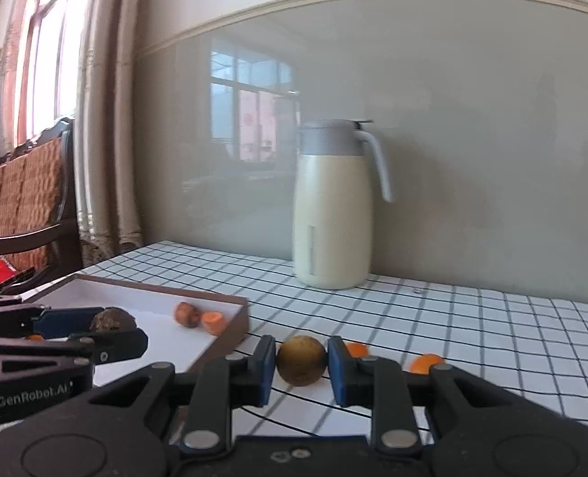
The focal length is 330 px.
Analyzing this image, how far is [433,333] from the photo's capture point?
403mm

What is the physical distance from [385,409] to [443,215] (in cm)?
54.8

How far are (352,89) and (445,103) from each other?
0.567 ft

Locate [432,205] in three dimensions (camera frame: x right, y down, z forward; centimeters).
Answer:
(24.3, -6.1, 55.8)

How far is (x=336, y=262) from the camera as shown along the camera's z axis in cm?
53.4

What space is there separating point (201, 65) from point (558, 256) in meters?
0.87

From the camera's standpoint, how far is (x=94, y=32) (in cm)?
68.8

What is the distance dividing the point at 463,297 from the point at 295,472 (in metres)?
0.54

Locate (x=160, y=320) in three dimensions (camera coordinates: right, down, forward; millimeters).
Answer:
(-189, 113, 441)

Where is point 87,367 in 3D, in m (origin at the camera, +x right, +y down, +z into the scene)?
(-0.090, 0.053, 0.117)

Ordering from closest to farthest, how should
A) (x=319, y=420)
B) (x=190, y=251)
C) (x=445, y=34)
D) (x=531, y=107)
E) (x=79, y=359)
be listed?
(x=79, y=359), (x=319, y=420), (x=531, y=107), (x=445, y=34), (x=190, y=251)

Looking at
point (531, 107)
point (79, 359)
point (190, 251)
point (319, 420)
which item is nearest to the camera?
point (79, 359)

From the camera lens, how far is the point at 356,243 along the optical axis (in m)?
0.53

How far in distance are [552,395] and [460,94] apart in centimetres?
48.0

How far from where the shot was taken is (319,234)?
52.8 centimetres

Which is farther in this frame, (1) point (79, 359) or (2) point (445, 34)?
(2) point (445, 34)

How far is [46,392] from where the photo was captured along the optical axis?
0.312 ft

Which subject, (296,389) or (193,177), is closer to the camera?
(296,389)

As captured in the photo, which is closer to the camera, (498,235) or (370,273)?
(498,235)

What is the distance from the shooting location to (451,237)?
0.55 meters

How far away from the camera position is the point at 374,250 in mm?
626

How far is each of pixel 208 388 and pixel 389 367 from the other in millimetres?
50

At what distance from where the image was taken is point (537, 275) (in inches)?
19.03
